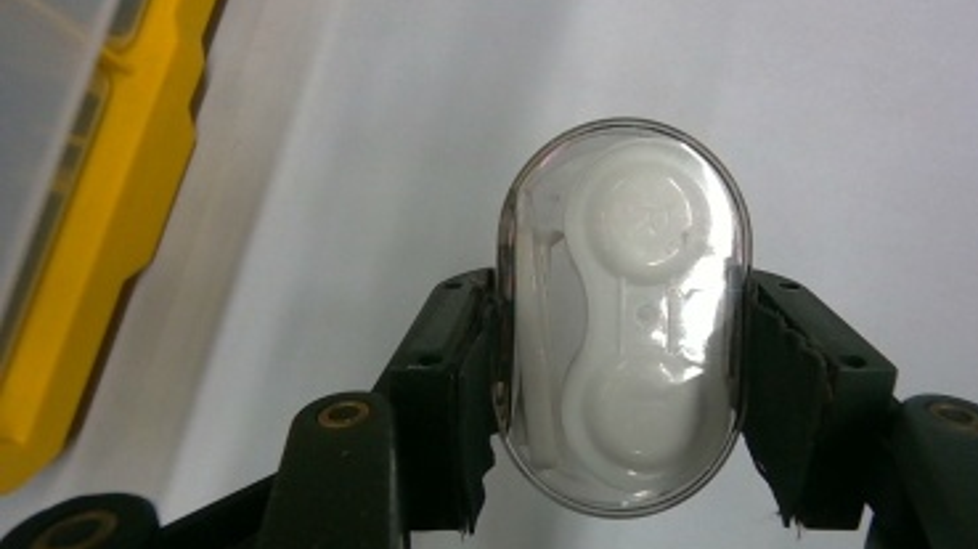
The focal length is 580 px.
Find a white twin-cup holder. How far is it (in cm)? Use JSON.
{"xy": [626, 221], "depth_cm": 7.9}
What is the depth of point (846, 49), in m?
0.203
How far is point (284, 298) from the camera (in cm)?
19.8
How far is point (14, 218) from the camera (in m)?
0.166
